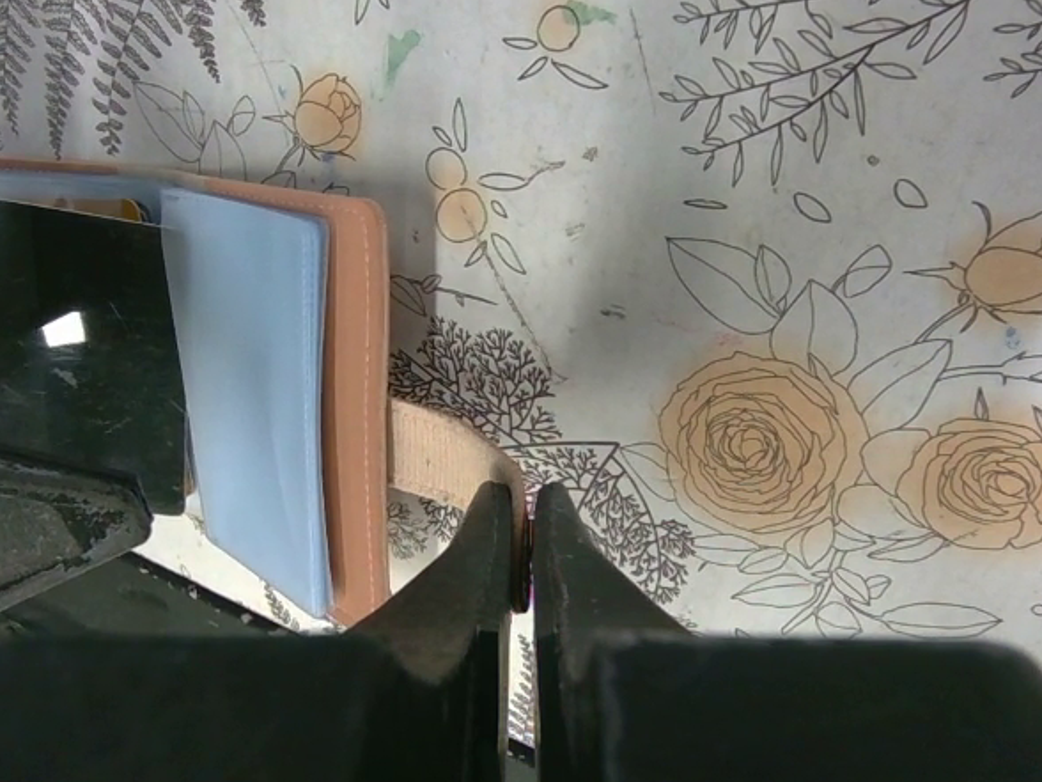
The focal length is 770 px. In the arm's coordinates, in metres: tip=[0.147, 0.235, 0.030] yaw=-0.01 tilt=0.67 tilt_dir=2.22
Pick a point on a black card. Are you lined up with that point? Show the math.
Black card: pixel (54, 272)
Going straight down, the gripper lands at: (577, 449)
Error right in the image ≈ -0.121 m
Error up in the image ≈ 0.037 m
Image right, in the arm's axes = (cos(yaw), sin(yaw)) = (cos(-0.01), sin(-0.01)) = (1.000, -0.010)
Image up, in the arm's axes = (-sin(yaw), cos(yaw)) = (0.010, 1.000)
Move = error right · image right + error up · image up = -0.121 · (1.000, -0.010) + 0.037 · (0.010, 1.000) = (-0.121, 0.038) m
New position = tip + move = (0.147, 0.235) + (-0.121, 0.038) = (0.026, 0.273) m
Distance to move = √((-0.121)² + 0.038²) = 0.127 m
Lined up (within 0.02 m)? 0.127 ≥ 0.02, so no
